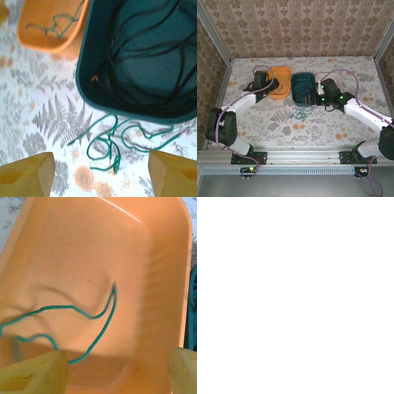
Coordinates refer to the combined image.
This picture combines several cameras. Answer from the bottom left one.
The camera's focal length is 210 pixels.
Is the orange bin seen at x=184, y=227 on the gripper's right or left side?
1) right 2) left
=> 1
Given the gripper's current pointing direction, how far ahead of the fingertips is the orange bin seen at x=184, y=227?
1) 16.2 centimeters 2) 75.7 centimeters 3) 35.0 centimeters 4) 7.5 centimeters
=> 1
